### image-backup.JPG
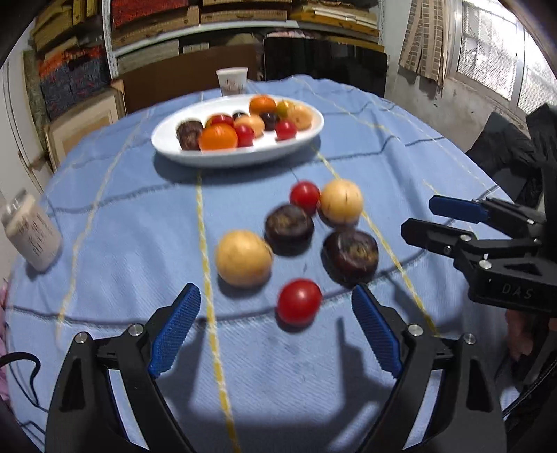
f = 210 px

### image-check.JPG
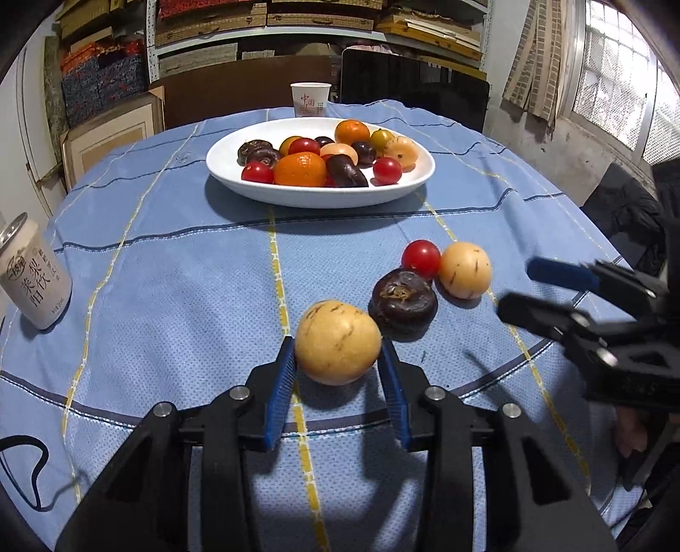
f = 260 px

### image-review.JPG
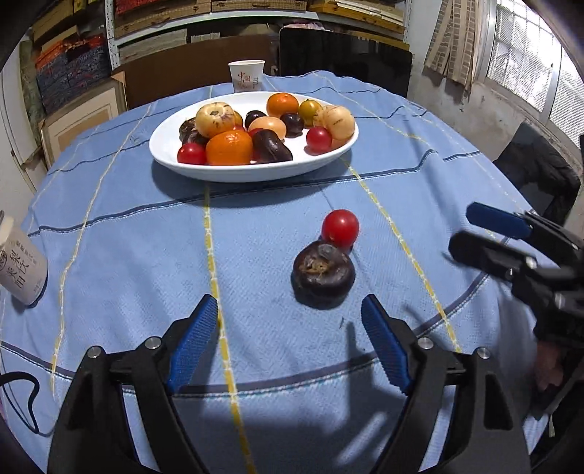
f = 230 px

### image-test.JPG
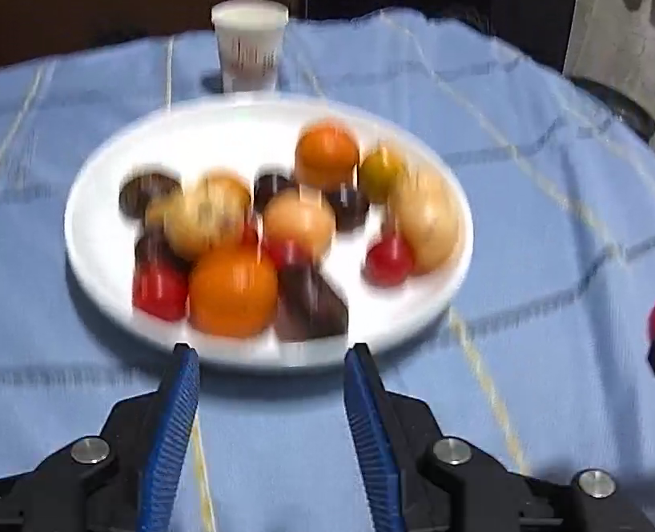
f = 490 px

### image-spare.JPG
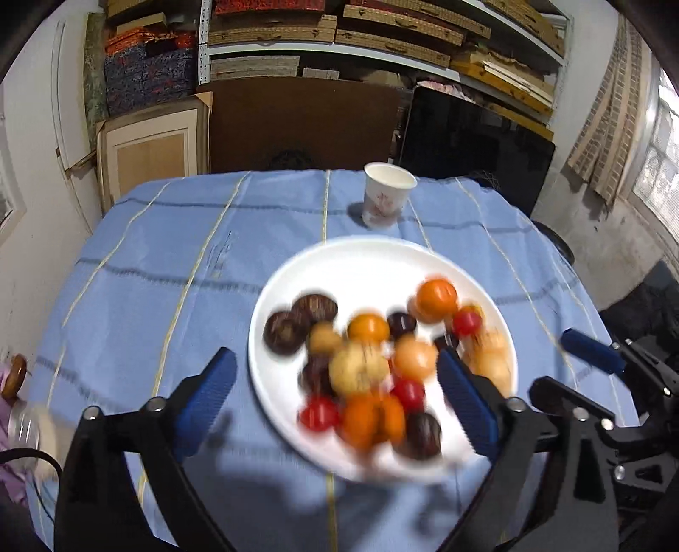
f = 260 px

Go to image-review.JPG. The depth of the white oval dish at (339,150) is 19.0 cm.
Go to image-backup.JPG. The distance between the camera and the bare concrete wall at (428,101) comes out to 103.4 cm.
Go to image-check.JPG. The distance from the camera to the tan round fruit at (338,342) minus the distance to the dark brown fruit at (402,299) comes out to -4.8 cm.
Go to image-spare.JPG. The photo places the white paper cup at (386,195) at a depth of 32.5 cm.
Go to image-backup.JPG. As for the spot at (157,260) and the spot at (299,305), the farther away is the spot at (157,260).
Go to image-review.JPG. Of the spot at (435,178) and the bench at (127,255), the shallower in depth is the bench at (127,255).
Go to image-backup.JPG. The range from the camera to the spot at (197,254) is 17.0 cm.
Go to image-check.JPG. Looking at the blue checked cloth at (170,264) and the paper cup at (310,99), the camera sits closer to the blue checked cloth.
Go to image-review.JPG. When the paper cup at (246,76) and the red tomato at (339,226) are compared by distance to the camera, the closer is the red tomato.
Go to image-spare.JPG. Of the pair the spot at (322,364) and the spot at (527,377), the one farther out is the spot at (527,377).
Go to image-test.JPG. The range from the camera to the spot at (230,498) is 20.2 cm.
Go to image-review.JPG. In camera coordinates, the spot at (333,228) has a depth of 15.3 cm.
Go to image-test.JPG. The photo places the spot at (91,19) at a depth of 102.3 cm.
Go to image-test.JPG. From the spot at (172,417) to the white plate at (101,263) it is 19.6 cm.
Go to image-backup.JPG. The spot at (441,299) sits 13.3 cm from the camera.
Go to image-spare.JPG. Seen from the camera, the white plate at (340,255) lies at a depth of 28.5 cm.
